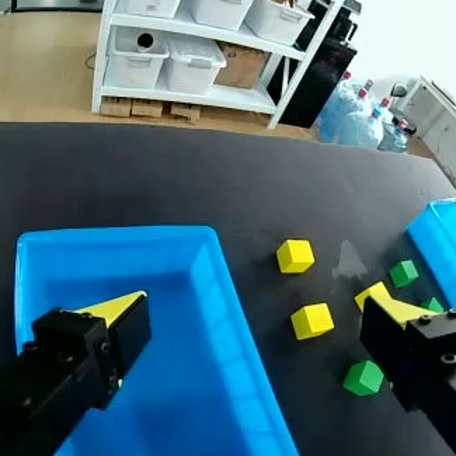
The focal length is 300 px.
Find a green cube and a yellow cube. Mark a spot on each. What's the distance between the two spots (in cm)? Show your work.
Green cube: at (364, 379), depth ≈ 24.6 cm
Yellow cube: at (295, 253), depth ≈ 32.7 cm
Offset across the image ≈ 14.2 cm
Depth offset = 32.7 − 24.6 = 8.1 cm
Straight-line distance = √(offset across the image² + depth offset²) = √(14.2² + 8.1²) = 16.3 cm
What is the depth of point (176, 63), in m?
1.356
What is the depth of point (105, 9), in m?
1.018
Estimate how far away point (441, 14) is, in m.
2.187
